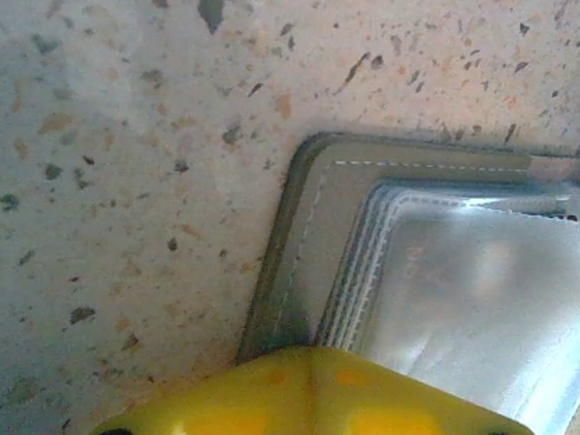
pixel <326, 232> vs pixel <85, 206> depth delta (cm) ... 2.4
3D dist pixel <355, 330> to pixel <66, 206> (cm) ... 5.7
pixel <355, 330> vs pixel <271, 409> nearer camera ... pixel <271, 409>
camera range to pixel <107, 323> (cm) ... 7.2
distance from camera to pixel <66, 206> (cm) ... 6.1
